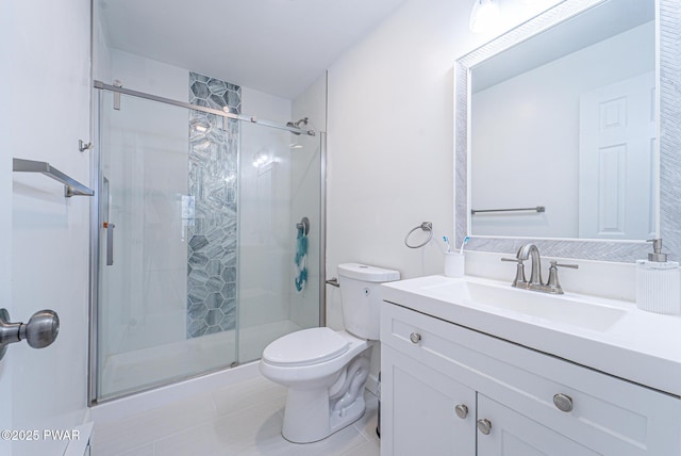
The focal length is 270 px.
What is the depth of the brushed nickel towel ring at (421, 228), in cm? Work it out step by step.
Endpoints: (404, 245), (433, 228)
True size ≈ 17.1 cm
Size in pixels = √((433 − 404)² + (245 − 228)²) = 34 px
Distance from the camera = focal length × true size / size in pixels = 270 × 17.1 / 34 = 135.8 cm
